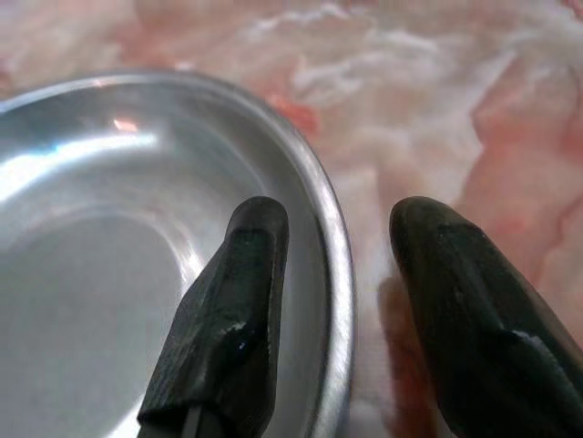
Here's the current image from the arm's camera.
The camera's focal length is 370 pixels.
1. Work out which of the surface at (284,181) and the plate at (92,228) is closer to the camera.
The surface at (284,181) is closer.
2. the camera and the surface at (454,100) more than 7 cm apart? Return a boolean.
True
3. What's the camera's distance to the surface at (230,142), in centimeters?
It's 14.3 cm away.
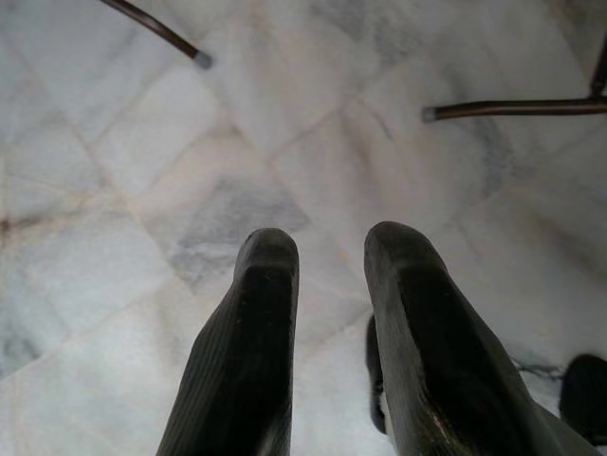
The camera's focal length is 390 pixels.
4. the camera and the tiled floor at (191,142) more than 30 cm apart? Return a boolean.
True
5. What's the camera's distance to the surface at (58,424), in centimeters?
It's 70.5 cm away.
